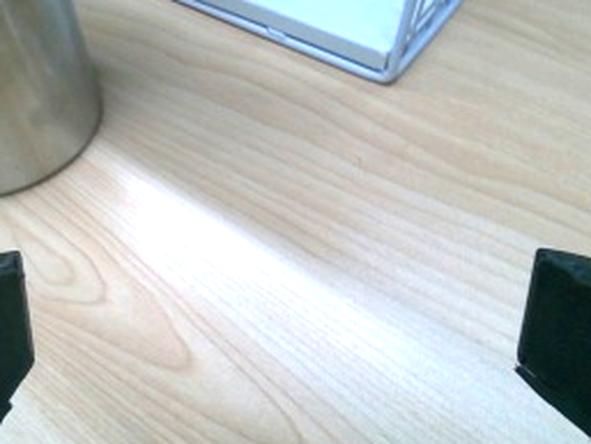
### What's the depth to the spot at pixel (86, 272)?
16.0 centimeters.

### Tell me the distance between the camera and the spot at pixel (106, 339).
14.8 centimeters.

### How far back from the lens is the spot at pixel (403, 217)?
18.6 centimeters.

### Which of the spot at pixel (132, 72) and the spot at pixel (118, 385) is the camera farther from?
The spot at pixel (132, 72).

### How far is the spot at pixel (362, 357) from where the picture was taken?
15.5 centimeters.

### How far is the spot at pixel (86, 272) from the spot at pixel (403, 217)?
11.3 centimeters.

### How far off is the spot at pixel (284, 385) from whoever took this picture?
14.7 centimeters.

